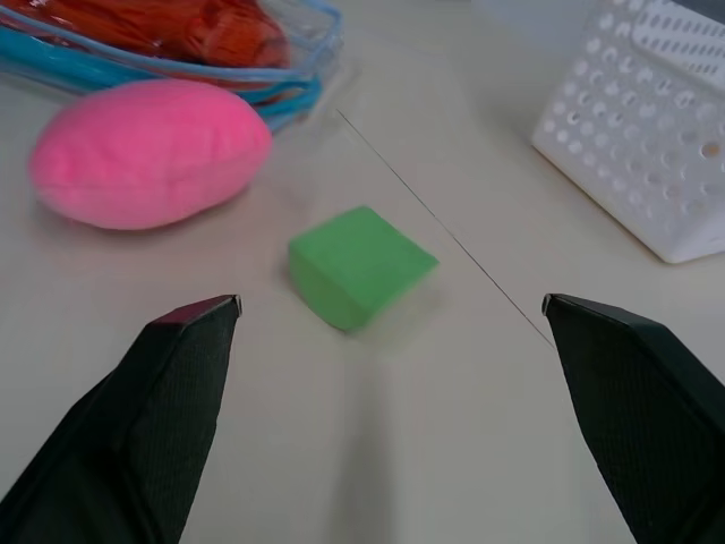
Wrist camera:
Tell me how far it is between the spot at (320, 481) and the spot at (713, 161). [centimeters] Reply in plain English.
It comes to 29.8 centimeters.
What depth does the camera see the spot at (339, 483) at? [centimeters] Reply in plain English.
I'd say 15.4 centimeters.
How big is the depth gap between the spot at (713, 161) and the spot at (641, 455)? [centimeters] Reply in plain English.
Close to 20.6 centimeters.
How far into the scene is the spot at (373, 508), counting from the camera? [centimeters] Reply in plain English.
Roughly 15.0 centimeters from the viewpoint.
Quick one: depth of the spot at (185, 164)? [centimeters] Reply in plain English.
Roughly 18.5 centimeters from the viewpoint.
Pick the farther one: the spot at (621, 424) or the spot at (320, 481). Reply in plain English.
The spot at (320, 481) is deeper.
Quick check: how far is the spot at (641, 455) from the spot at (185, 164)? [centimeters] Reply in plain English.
About 17.9 centimeters.
